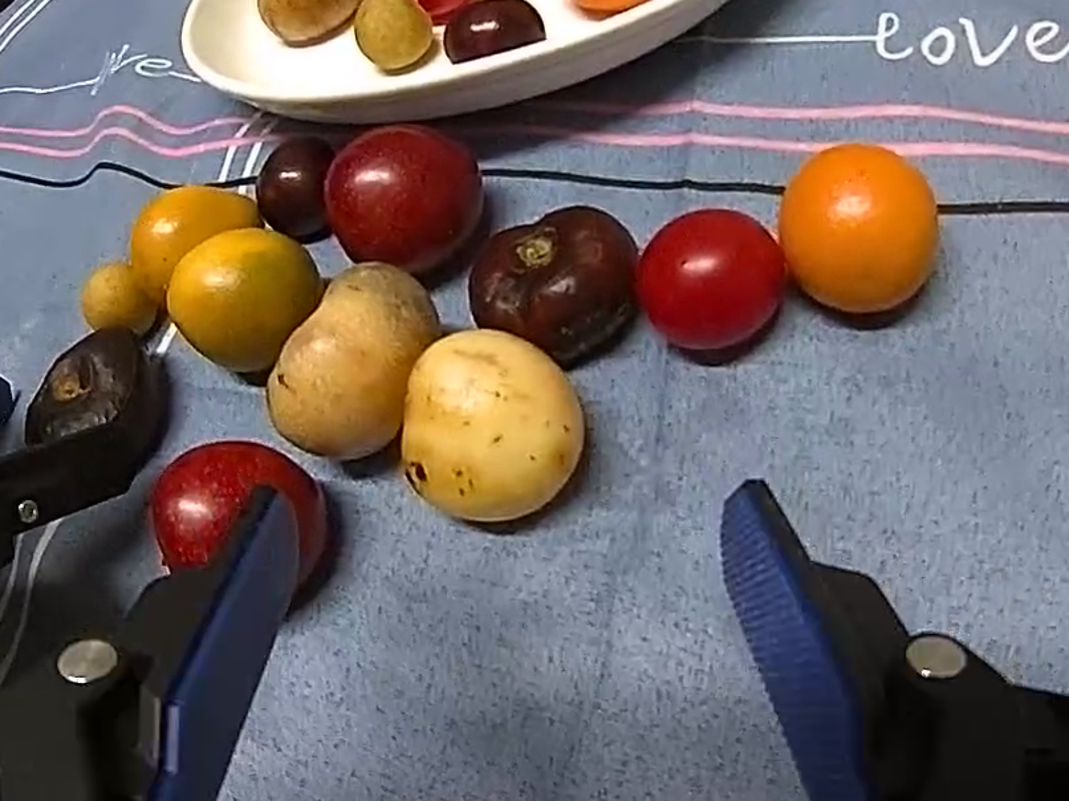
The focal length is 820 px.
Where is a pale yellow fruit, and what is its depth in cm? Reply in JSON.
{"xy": [492, 427], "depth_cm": 15.2}
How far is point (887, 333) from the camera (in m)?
0.171
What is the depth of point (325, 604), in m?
0.166
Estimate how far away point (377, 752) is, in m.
0.140
